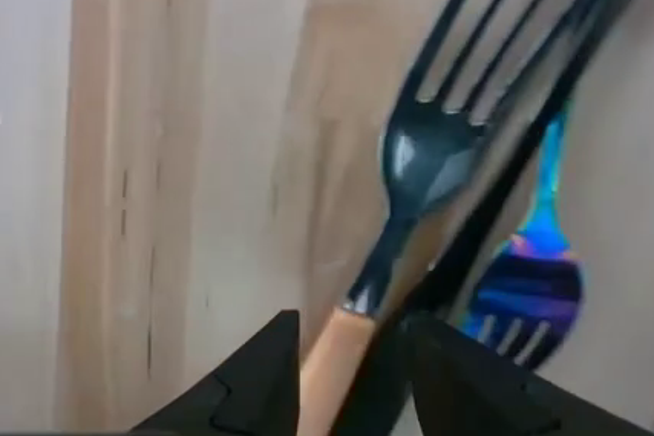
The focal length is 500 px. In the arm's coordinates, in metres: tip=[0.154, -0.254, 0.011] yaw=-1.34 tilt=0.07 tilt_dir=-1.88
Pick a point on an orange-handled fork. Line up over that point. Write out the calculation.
Orange-handled fork: at (405, 195)
Going straight down, the gripper lands at: (349, 303)
Error right in the image ≈ 0.012 m
Error up in the image ≈ 0.027 m
Image right, in the arm's axes = (cos(yaw), sin(yaw)) = (cos(-1.34), sin(-1.34)) = (0.229, -0.973)
Image up, in the arm's axes = (-sin(yaw), cos(yaw)) = (0.973, 0.229)
Move = error right × image right + error up × image up = 0.012 × (0.229, -0.973) + 0.027 × (0.973, 0.229) = (0.029, -0.005) m
Goal = tip + move = (0.154, -0.254) + (0.029, -0.005) = (0.183, -0.259) m
Distance to move = √(0.029² + (-0.005)²) = 0.029 m
Lined up already (within 0.02 m)? 0.029 ≥ 0.02, so no
